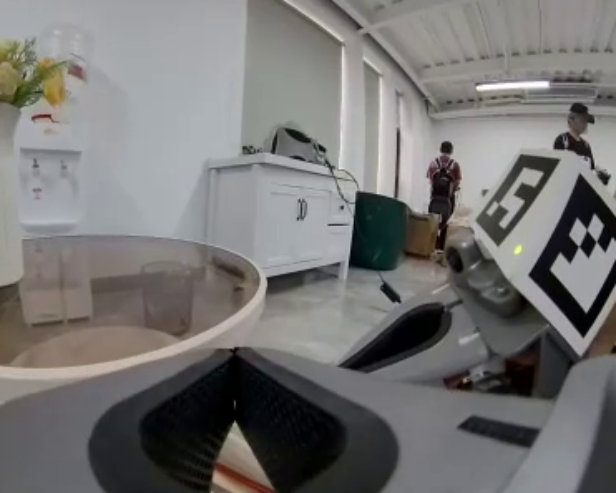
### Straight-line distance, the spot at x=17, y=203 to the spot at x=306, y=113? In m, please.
2.45m

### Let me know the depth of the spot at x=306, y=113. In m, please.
2.26m

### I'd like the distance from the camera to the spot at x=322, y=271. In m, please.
2.23m

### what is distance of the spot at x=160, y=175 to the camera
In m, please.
1.23m

